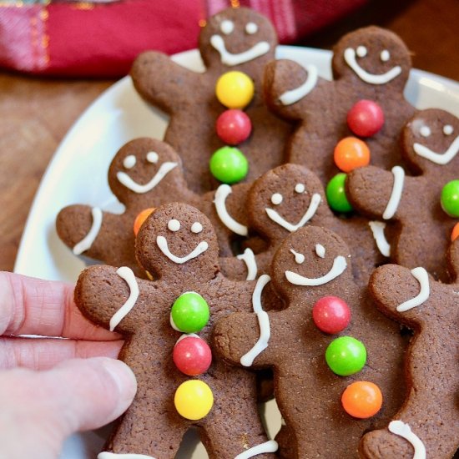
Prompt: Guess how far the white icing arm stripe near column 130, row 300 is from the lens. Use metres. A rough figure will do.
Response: 0.32

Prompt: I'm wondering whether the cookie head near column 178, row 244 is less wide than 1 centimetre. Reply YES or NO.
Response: NO

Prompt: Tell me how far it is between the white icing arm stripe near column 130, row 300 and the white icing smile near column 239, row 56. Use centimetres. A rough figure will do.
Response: 11

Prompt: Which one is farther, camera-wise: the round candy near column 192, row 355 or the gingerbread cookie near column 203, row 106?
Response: gingerbread cookie

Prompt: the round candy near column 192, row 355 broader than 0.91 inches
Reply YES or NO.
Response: NO

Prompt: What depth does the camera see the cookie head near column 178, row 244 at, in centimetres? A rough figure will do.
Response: 33

